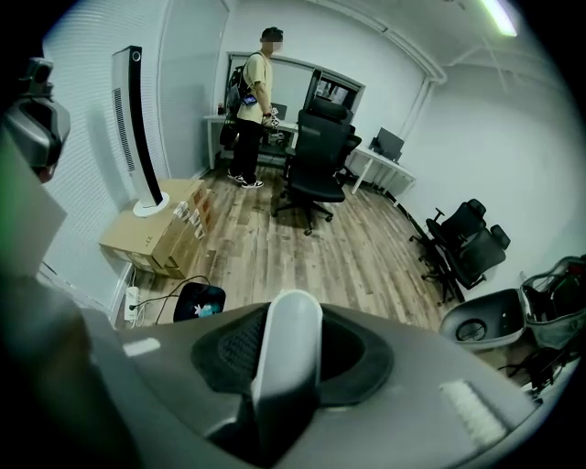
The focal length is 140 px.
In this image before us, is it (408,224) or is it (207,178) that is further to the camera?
(408,224)

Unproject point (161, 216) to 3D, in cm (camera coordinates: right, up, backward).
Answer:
(-74.6, 11.8, -63.1)

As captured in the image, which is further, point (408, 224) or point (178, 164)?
point (408, 224)

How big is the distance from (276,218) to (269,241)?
32.3cm

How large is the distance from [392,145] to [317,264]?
2857 millimetres

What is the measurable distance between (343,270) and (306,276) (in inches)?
14.66

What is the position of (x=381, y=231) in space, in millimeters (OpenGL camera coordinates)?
(1303, 84, -1804)

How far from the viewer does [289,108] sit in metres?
1.915

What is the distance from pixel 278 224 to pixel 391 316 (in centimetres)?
135.4

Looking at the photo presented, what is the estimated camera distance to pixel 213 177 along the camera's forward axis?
1776 millimetres

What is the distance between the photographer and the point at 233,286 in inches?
34.94

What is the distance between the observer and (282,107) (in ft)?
5.574

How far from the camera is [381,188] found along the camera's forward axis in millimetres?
3036

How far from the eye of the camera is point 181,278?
0.790 meters

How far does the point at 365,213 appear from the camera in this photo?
202.6 centimetres

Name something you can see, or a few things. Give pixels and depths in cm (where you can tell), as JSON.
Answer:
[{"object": "standing person", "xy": [252, 102]}, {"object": "brown cardboard box", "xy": [157, 234]}, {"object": "black office chair", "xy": [316, 157], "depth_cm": 128.4}]

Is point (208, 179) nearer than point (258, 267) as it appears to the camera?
No

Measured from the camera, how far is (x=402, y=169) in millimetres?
2032
